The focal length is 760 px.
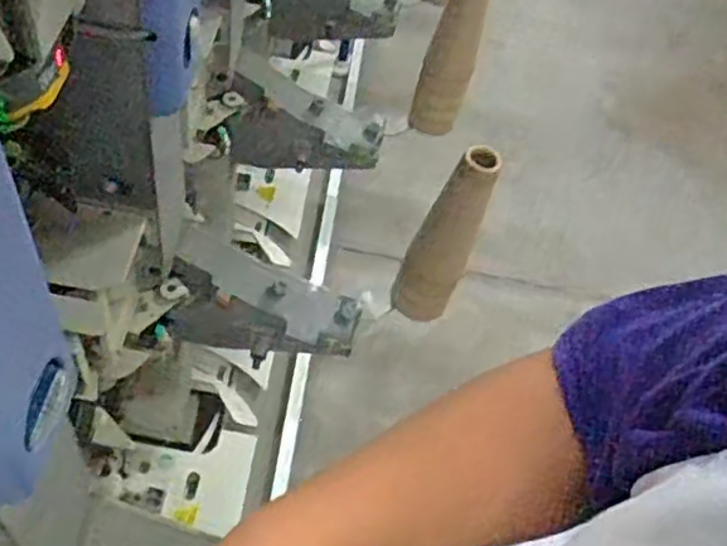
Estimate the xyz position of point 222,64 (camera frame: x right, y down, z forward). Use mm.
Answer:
(-184, -271, 959)

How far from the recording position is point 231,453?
1.227 metres

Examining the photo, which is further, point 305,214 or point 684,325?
point 305,214

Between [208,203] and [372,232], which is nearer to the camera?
[208,203]

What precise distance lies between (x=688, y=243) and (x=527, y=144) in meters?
0.453

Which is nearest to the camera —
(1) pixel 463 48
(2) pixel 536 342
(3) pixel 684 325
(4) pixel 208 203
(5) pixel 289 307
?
(3) pixel 684 325

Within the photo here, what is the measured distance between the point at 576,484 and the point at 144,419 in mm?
944

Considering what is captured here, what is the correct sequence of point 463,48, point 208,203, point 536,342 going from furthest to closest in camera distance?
point 536,342
point 208,203
point 463,48

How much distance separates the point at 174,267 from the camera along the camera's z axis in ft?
2.796

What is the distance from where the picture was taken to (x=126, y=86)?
1.961 feet

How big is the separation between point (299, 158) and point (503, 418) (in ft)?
2.565

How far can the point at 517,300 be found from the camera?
1741 millimetres

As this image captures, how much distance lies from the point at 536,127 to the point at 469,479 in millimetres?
1642

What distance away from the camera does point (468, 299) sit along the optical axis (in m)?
1.717

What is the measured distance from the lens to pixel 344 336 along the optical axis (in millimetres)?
935

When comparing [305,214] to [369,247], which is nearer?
[305,214]

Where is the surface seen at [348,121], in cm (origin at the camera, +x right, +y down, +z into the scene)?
(-2.3, -22.4, 110.6)

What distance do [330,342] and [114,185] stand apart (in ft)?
1.150

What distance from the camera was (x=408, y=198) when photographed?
6.151ft

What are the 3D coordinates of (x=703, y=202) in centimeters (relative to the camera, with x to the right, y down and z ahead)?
(84.8, -18.2, 197.2)

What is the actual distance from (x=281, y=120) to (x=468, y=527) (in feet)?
2.570

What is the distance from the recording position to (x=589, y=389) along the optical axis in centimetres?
38.3

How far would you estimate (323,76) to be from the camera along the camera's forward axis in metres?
1.797
